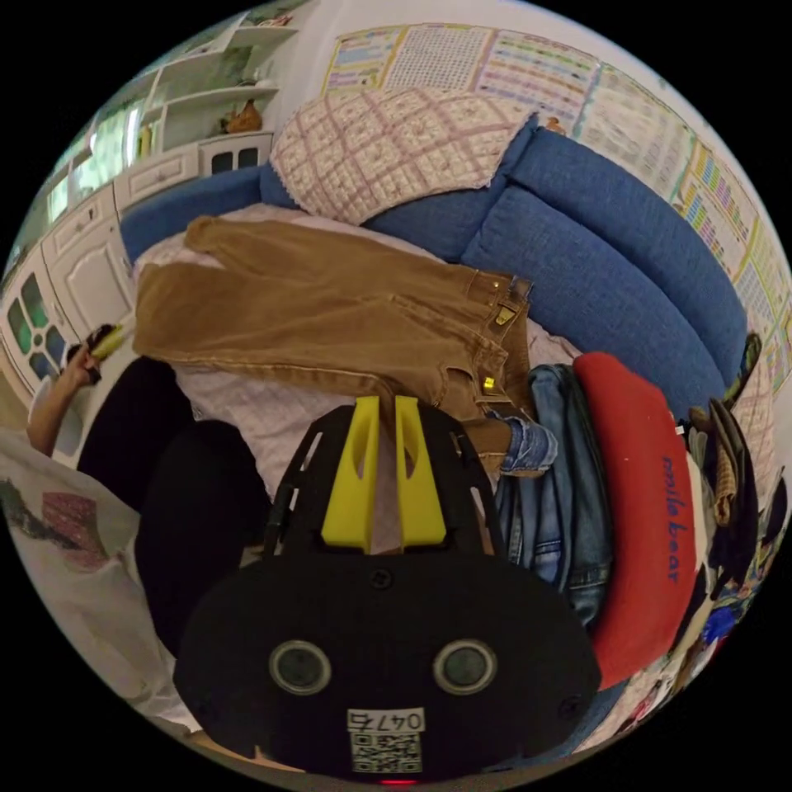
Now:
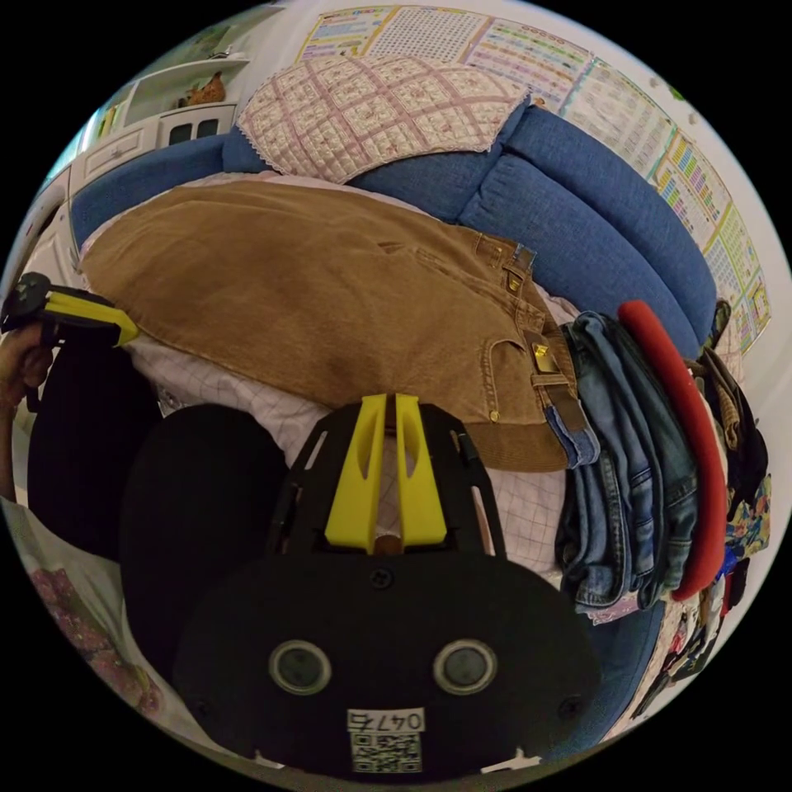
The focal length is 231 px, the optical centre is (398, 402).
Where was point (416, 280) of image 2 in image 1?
[375, 335]
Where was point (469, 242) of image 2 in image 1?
[463, 280]
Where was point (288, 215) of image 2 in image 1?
[291, 271]
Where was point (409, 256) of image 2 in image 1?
[379, 310]
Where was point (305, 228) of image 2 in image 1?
[300, 285]
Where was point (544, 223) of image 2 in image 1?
[541, 259]
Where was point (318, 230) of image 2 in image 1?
[309, 288]
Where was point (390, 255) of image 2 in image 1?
[361, 311]
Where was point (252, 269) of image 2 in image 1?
[254, 325]
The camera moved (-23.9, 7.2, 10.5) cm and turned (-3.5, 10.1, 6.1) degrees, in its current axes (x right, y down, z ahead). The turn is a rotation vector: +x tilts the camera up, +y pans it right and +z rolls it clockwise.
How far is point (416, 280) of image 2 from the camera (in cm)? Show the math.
Match in image 1: (375, 335)
Lens distortion: too large to triangulate
Estimated depth ≈ 49.9 cm
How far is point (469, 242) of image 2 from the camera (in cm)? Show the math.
Match in image 1: (463, 280)
Lens distortion: too large to triangulate
Estimated depth ≈ 81.3 cm
